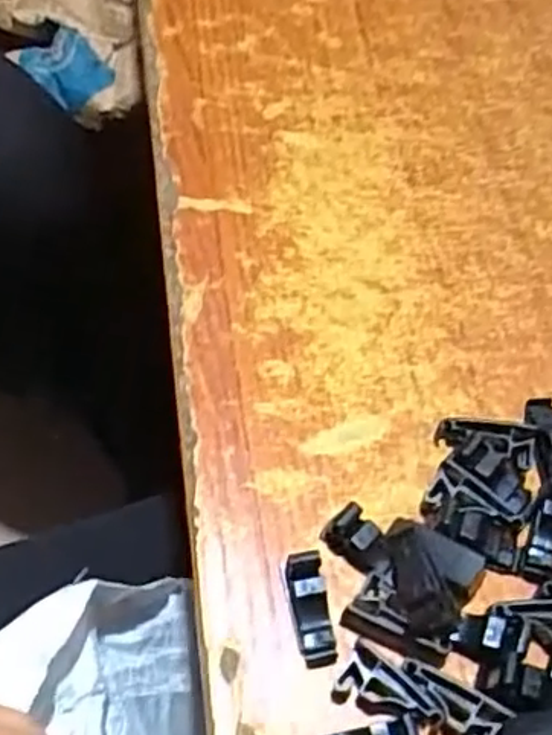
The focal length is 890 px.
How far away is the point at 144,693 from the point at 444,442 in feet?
0.53

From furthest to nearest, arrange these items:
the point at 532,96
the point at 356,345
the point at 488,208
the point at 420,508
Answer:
the point at 532,96 > the point at 488,208 > the point at 356,345 > the point at 420,508

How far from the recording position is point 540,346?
30.4 cm

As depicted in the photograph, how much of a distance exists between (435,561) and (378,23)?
0.24 m

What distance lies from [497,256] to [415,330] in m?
0.04

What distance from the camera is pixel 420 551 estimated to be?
9.78 inches

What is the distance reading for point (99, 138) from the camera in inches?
22.34

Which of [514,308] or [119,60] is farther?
[119,60]

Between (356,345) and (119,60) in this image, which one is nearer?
(356,345)

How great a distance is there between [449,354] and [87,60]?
362mm

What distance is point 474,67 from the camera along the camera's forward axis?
1.233 ft

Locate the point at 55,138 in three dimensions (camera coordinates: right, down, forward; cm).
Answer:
(-13.7, -14.2, 56.8)

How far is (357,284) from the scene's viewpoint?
1.025ft

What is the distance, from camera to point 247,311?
304 mm

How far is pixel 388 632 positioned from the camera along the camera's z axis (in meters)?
0.24

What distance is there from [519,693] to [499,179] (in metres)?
0.19

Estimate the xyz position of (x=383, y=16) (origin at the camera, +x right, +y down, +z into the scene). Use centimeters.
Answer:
(4.5, -14.7, 38.9)

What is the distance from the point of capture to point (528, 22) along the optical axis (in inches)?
15.52

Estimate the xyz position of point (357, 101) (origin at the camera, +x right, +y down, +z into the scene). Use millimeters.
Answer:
(32, -104, 360)

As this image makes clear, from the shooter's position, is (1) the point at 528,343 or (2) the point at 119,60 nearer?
(1) the point at 528,343

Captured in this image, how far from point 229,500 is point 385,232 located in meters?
0.12

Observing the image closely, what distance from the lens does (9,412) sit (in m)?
0.77

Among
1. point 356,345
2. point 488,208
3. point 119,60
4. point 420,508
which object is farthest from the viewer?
point 119,60
